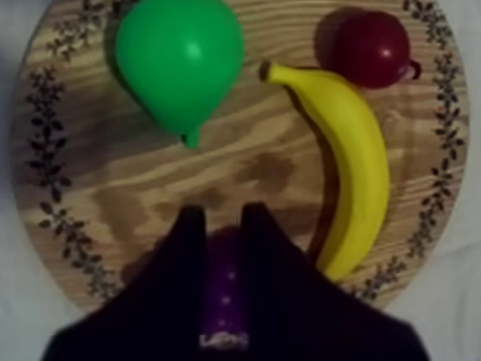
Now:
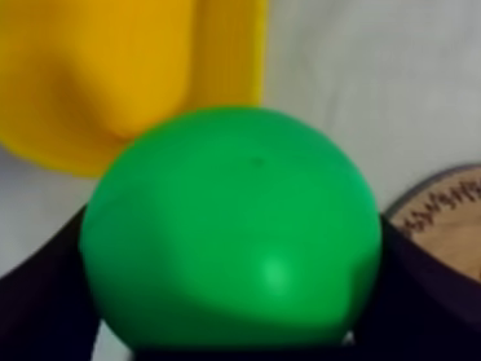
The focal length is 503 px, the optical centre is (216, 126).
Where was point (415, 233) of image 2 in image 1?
[104, 18]
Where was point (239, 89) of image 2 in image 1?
out of view
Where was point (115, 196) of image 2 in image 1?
out of view
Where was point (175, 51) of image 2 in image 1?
out of view
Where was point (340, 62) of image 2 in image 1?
out of view
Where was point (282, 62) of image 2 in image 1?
out of view
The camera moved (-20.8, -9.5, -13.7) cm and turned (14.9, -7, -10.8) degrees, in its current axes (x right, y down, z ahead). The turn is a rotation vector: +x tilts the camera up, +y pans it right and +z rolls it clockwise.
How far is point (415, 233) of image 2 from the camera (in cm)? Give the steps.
Match in image 1: (104, 18)
Lens distortion: too large to triangulate
Estimated depth ~ 43.5 cm
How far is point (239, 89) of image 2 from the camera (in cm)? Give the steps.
Match in image 1: out of view, so can't triangulate
Estimated depth ~ 34.3 cm
